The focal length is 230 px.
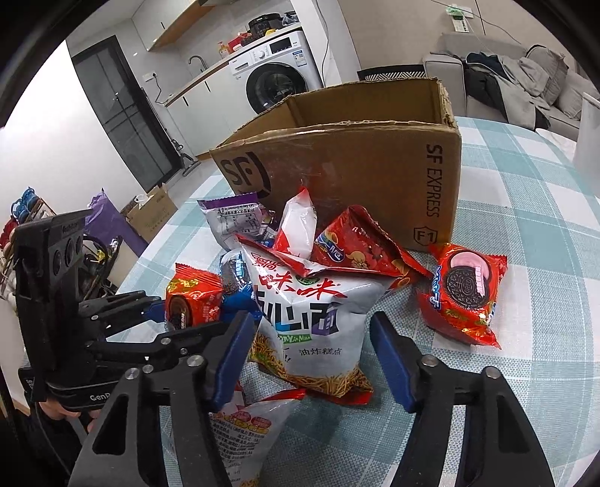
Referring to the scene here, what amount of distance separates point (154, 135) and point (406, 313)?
9.979 ft

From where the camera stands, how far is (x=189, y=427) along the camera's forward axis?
0.04 metres

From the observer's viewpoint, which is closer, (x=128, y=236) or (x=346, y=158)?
(x=346, y=158)

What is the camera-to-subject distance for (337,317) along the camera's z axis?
104 mm

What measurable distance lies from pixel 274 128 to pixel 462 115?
3.897 ft

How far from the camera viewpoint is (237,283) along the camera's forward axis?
0.18 m

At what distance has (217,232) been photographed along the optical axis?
200 millimetres

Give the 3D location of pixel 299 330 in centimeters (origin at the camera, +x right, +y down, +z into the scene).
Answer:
(-0.6, 3.3, 10.2)

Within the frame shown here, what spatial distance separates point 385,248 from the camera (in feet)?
0.44

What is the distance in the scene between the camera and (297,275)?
0.12 m

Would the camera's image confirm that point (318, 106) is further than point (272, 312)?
Yes

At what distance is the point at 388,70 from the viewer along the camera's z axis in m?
1.32

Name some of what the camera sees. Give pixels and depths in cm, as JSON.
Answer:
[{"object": "open SF Express cardboard box", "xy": [356, 157], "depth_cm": 13.7}, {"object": "red strawberry Oreo pack", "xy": [464, 292], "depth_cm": 11.5}, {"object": "white fried-noodle snack bag", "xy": [314, 322], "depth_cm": 10.1}]

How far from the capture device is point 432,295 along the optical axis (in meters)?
0.12

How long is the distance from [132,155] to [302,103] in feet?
8.98

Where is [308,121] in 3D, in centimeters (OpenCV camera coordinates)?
(-0.4, -20.1, 29.3)

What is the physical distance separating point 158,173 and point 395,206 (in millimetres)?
2957

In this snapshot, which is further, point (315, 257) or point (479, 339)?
point (315, 257)
